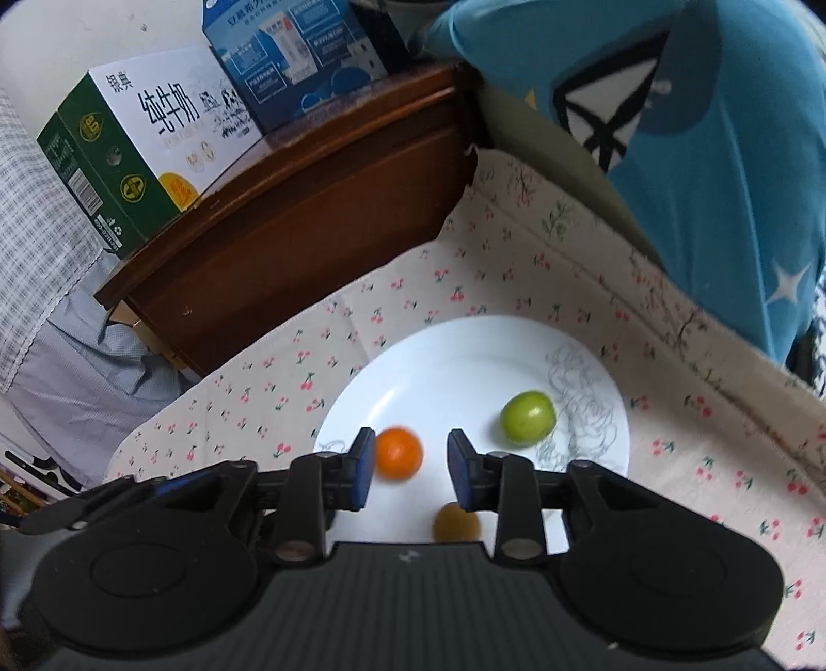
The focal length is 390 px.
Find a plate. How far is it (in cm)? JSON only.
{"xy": [451, 376], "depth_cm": 27.4}
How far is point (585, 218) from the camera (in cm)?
21.1
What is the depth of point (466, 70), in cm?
28.1
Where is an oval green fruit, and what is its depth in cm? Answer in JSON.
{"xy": [529, 415], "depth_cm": 20.0}
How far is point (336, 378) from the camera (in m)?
0.328
